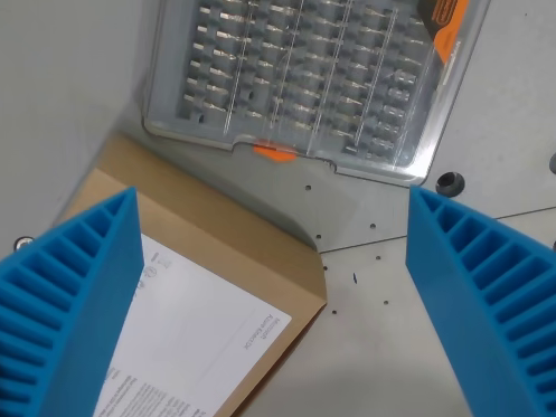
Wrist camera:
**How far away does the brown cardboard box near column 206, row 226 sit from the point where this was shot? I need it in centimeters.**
38.0 cm

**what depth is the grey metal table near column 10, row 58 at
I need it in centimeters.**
39.0 cm

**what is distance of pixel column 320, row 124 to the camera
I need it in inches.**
15.5 in

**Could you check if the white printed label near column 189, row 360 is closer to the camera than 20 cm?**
no

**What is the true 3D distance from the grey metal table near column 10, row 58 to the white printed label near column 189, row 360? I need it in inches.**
8.1 in

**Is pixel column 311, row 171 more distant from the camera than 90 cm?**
no

